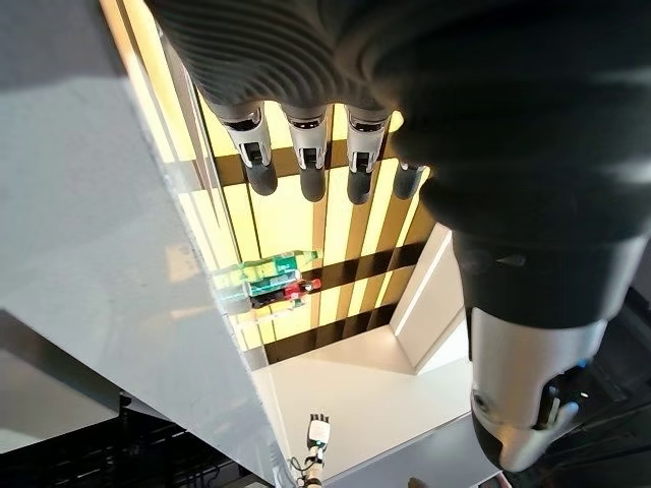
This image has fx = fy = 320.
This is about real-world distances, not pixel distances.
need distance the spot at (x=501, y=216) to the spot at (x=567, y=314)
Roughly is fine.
3 cm.
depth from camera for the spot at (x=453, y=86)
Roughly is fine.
6 cm.
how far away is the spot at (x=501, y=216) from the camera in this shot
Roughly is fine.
7 cm.
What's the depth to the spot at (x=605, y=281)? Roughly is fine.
7 cm.
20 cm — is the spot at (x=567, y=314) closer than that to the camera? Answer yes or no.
Yes.
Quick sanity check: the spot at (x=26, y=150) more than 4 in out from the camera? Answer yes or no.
No.
